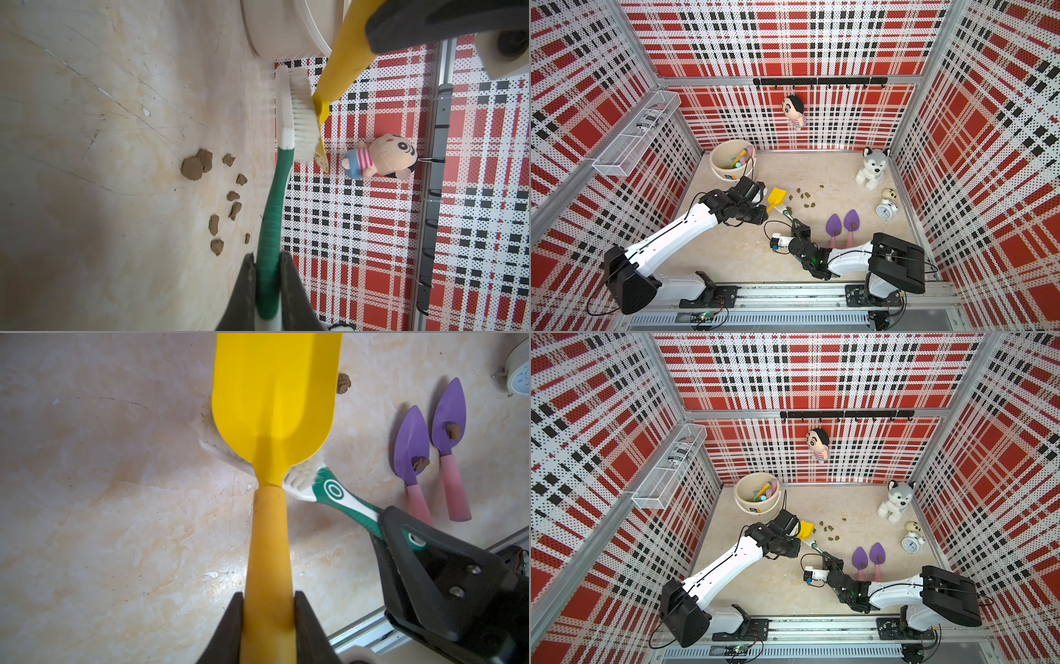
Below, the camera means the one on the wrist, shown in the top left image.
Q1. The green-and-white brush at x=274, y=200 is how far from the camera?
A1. 3.9 inches

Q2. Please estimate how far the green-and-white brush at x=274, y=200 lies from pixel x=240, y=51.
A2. 12.8 inches

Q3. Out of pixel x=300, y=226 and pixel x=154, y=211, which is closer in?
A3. pixel x=154, y=211

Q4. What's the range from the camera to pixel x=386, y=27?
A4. 2.4 inches

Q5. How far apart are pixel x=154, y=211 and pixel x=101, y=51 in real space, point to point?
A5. 4.8 inches

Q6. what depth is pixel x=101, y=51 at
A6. 5.1 inches

